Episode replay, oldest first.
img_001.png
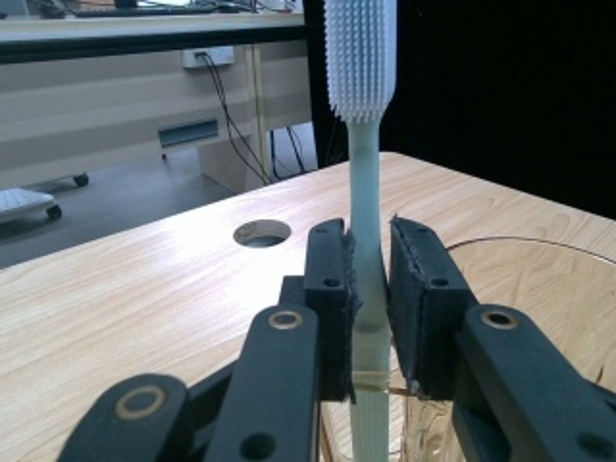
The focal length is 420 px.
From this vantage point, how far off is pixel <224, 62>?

From the lens, pixel <224, 62> is about 1387 mm away.

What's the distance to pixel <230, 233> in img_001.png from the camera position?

The estimated depth of pixel <230, 233> in img_001.png from the camera is 367 mm.

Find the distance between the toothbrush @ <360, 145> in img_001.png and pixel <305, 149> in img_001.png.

From the toothbrush @ <360, 145> in img_001.png to pixel <305, 149> in img_001.png it is 1898 mm.

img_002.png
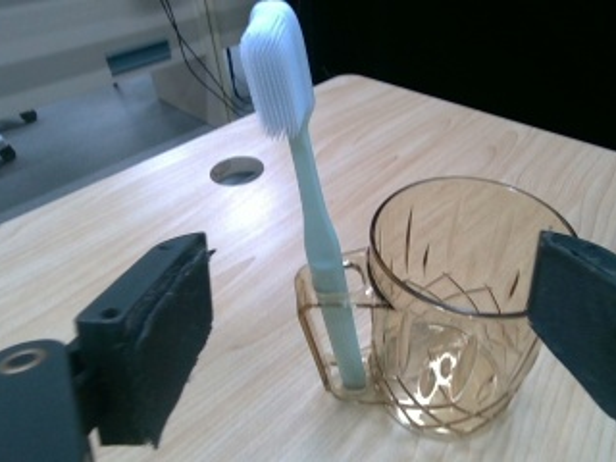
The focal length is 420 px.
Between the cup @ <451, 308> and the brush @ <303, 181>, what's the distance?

The distance separating the cup @ <451, 308> and the brush @ <303, 181> is roughly 62 mm.

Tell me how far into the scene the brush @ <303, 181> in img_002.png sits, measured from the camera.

The brush @ <303, 181> in img_002.png appears at a camera distance of 126 mm.

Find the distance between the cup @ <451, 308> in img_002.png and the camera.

The picture puts the cup @ <451, 308> in img_002.png at a depth of 131 mm.

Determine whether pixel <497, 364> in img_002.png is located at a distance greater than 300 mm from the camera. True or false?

false

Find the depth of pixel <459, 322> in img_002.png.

As far as I can tell, pixel <459, 322> in img_002.png is 134 mm from the camera.

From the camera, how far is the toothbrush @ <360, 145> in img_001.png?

Looking through the camera, the toothbrush @ <360, 145> in img_001.png is about 102 mm away.

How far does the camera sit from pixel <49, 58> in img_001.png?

Pixel <49, 58> in img_001.png appears at a camera distance of 882 mm.

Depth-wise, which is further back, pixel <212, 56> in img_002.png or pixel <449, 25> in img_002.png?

From the camera's viewpoint, the farther of pixel <212, 56> in img_002.png and pixel <449, 25> in img_002.png is pixel <212, 56> in img_002.png.

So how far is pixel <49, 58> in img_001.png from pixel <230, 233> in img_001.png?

The real-world distance between pixel <49, 58> in img_001.png and pixel <230, 233> in img_001.png is approximately 782 mm.

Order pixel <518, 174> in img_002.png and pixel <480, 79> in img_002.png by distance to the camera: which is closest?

Depth-wise, of pixel <518, 174> in img_002.png and pixel <480, 79> in img_002.png, the nearer is pixel <518, 174> in img_002.png.

